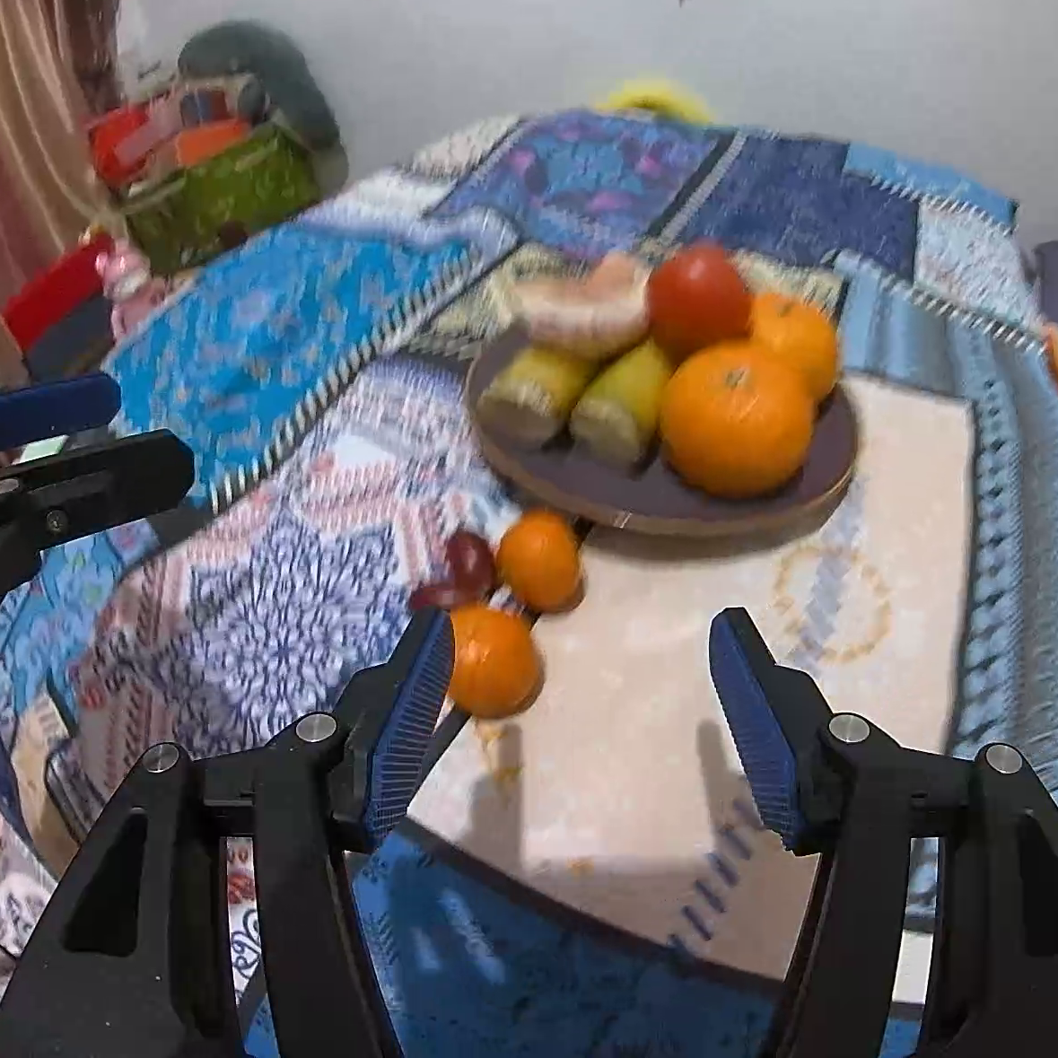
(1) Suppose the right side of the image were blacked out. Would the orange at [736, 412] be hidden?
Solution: Yes
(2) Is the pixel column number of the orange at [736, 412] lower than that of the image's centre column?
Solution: No
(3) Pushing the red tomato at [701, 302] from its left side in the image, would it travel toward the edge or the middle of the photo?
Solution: The edge
